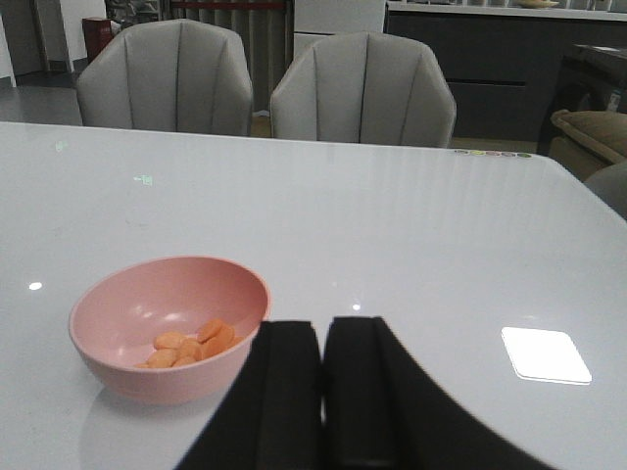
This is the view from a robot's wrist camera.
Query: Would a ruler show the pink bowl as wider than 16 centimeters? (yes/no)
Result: No
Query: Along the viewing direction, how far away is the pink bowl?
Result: Seen from the camera, the pink bowl lies at a depth of 38.7 centimeters.
